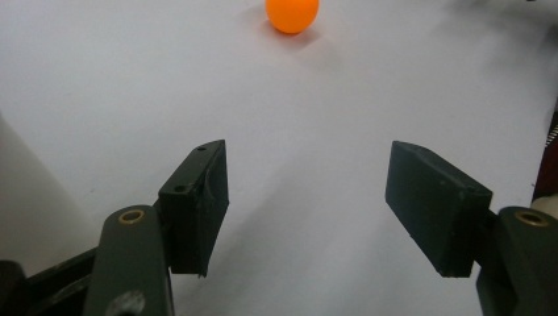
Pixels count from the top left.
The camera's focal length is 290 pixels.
the ball at 292,13 camera range:
20cm
the spot at 334,79 z-depth:
21cm
the spot at 350,96 camera depth:
20cm
the spot at 166,20 depth (from camera):
21cm
